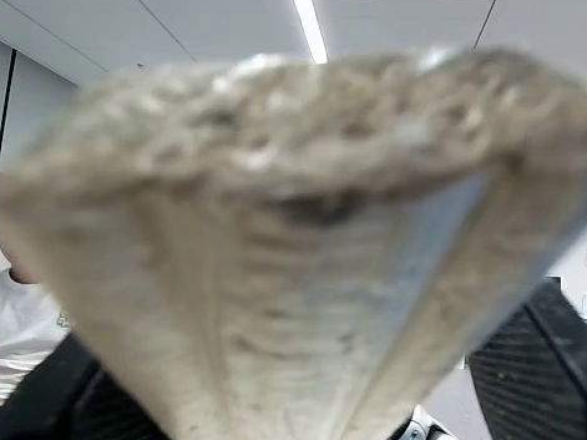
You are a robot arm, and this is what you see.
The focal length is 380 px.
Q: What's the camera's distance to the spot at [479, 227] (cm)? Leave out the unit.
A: 4.0
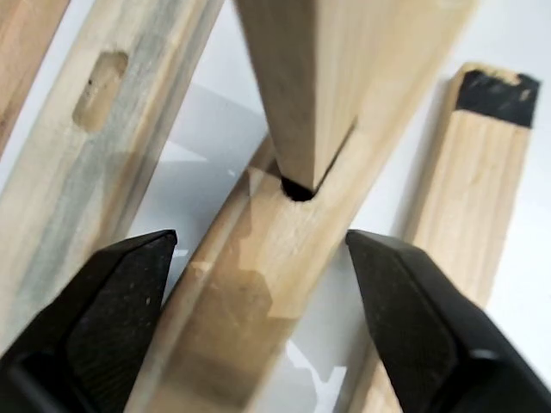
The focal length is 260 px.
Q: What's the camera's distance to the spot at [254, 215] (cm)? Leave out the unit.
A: 8.2
